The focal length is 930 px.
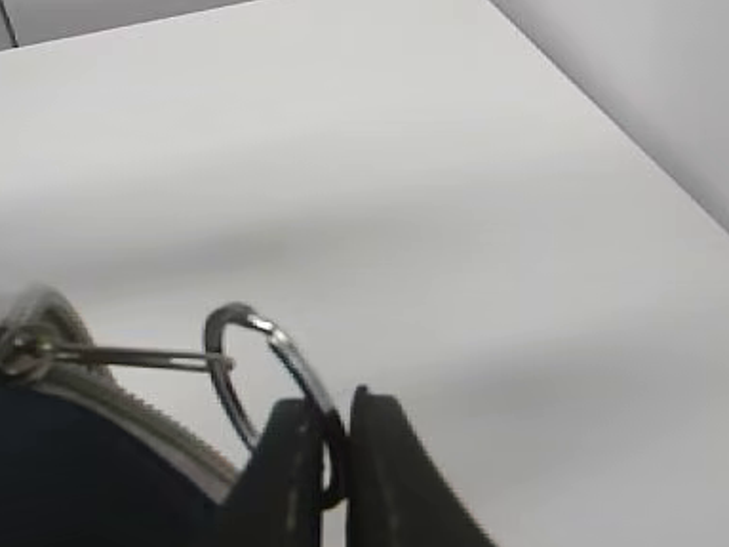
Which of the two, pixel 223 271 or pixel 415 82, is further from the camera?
pixel 415 82

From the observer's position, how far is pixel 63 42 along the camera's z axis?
724 mm

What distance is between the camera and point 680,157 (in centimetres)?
47.8

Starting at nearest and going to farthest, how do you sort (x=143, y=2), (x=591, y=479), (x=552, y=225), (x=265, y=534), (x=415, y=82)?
(x=265, y=534), (x=591, y=479), (x=552, y=225), (x=415, y=82), (x=143, y=2)

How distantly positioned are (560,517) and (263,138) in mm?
315

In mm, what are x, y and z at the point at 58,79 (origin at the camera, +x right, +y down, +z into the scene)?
(-220, -139, 665)

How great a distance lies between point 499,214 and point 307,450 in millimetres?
374

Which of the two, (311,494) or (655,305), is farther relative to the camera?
(655,305)

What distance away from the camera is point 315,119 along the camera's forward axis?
1.863 ft

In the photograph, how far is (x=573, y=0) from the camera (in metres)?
0.571

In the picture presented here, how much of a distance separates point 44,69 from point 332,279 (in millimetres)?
365

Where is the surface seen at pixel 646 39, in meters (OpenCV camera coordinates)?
(0.146, -0.121, 0.488)

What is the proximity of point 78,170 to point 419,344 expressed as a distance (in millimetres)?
265

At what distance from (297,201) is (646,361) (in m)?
0.205

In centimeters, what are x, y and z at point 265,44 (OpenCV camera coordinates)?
(-7.1, -16.4, 66.9)

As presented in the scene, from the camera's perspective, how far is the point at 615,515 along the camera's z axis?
0.316 metres

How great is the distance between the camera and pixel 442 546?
83mm

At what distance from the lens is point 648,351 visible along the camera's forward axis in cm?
37.6

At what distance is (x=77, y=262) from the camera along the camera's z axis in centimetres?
47.5

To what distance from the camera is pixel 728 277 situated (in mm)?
406

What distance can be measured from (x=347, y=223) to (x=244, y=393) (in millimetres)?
118

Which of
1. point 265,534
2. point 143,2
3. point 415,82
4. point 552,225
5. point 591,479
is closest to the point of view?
point 265,534

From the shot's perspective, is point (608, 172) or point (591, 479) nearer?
point (591, 479)
